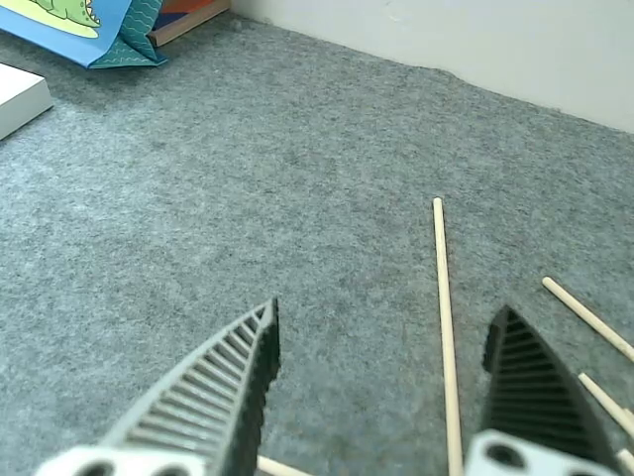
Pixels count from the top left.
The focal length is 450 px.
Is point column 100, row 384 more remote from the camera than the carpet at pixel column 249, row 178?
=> no
